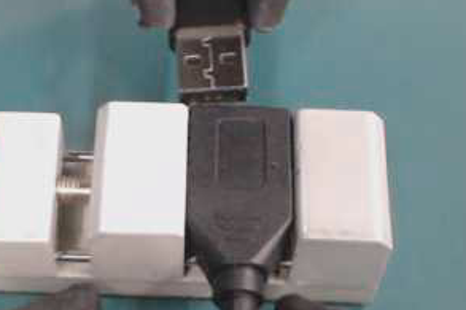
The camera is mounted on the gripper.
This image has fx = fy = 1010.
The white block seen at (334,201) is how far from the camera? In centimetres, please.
Depth: 14.6 cm.
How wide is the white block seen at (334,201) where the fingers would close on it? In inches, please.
Somewhere near 0.5 in.
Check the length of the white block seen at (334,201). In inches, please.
Around 1.2 in, longest side.
